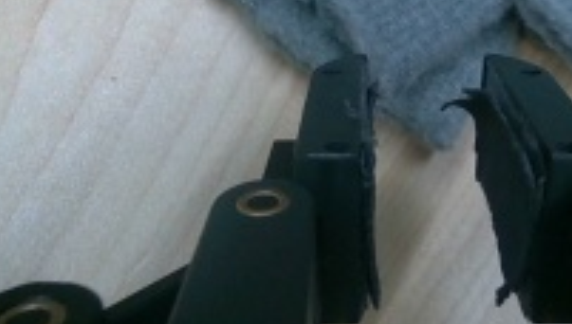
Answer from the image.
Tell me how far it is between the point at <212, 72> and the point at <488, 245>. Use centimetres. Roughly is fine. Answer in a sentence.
The segment joining the point at <212, 72> and the point at <488, 245> has a length of 7 cm.
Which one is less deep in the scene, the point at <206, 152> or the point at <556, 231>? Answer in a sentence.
Out of the point at <206, 152> and the point at <556, 231>, closest to the camera is the point at <556, 231>.
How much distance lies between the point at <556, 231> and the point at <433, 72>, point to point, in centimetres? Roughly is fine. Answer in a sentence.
The distance separating the point at <556, 231> and the point at <433, 72> is roughly 5 cm.
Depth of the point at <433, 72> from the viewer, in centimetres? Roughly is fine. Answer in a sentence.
From the viewpoint of this photo, the point at <433, 72> is 12 cm away.
